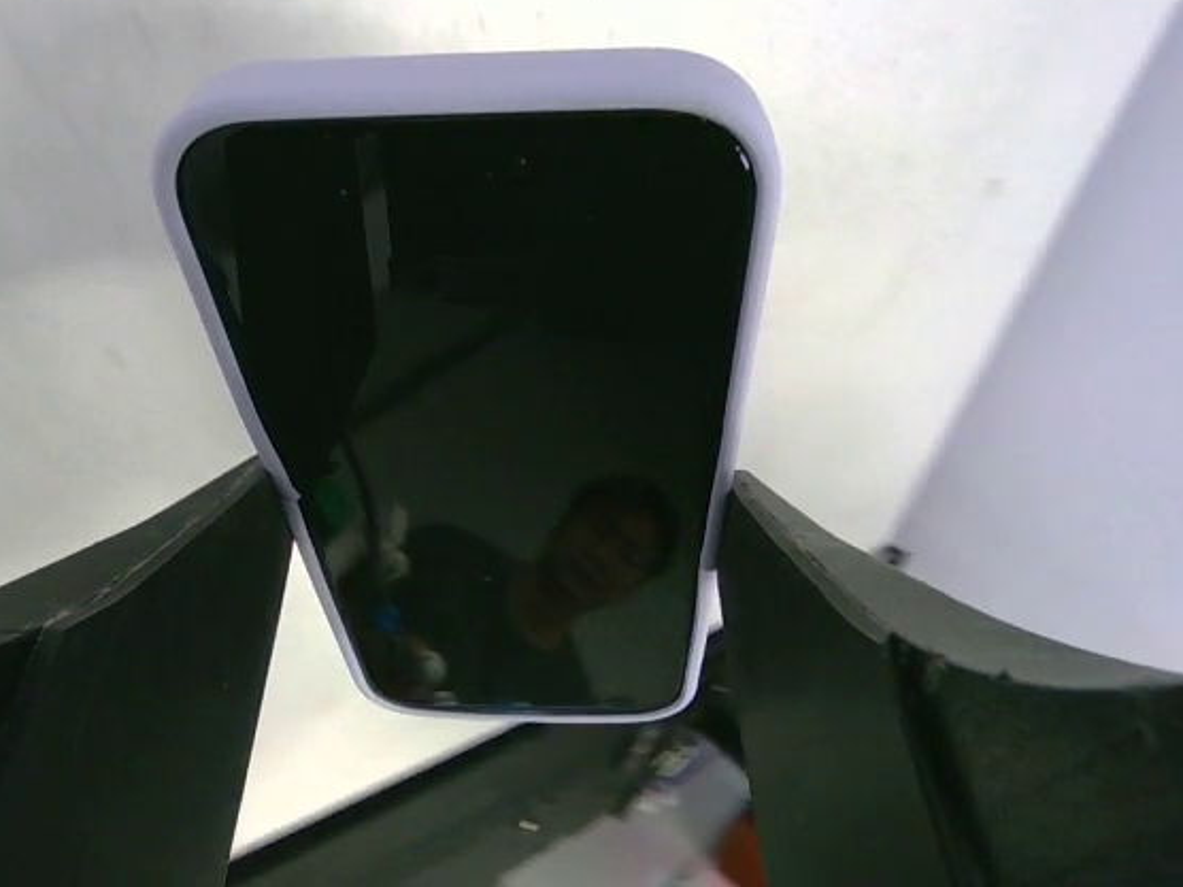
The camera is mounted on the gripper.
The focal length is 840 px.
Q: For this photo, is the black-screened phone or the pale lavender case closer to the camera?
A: The pale lavender case
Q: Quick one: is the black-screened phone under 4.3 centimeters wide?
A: Nope
